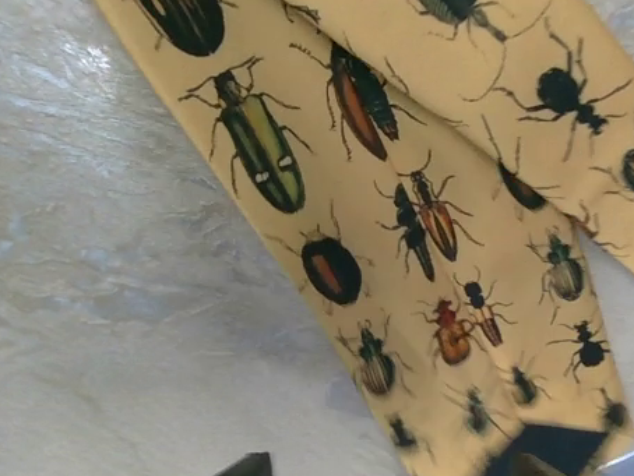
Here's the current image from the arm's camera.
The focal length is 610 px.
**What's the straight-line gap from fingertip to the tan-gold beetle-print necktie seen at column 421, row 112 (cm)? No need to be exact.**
8

